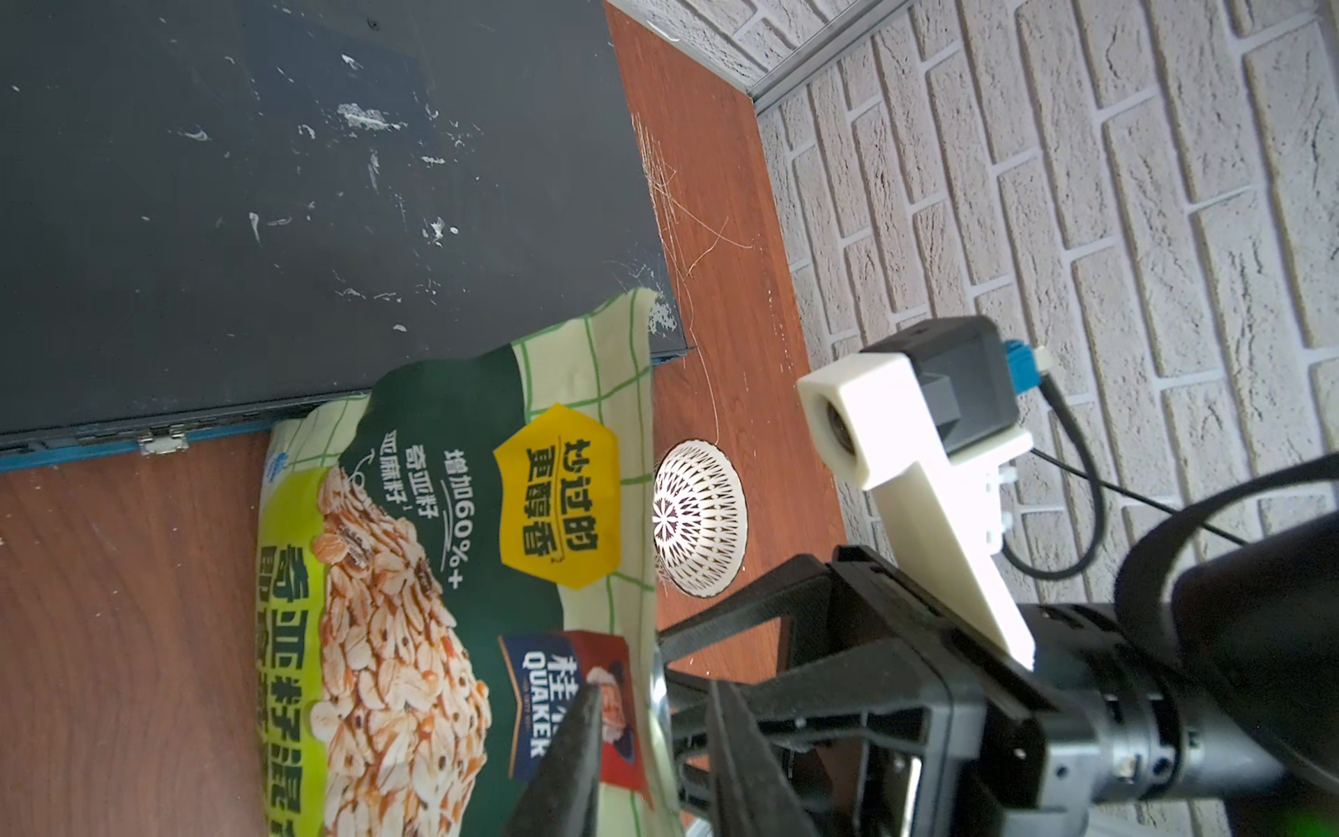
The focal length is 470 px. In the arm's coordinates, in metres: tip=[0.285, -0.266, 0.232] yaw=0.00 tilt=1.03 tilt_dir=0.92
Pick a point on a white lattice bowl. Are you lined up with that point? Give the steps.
White lattice bowl: at (699, 513)
Spot straight below the gripper: (542, 669)
Gap right in the image ~ 0.238 m
Gap up in the image ~ 0.070 m
Image right, in the arm's axes = (cos(yaw), sin(yaw)) = (cos(0.00), sin(0.00)) = (1.000, 0.000)
Image up, in the arm's axes = (-sin(yaw), cos(yaw)) = (0.000, 1.000)
Move = gap right * image right + gap up * image up = 0.238 * (1.000, 0.000) + 0.070 * (0.000, 1.000) = (0.238, 0.070) m
New position = tip + move = (0.285, -0.266) + (0.238, 0.070) = (0.523, -0.196) m
Length of the move = sqrt(0.238**2 + 0.070**2) = 0.248 m
Lined up (within 0.02 m)? 0.248 >= 0.02, so no
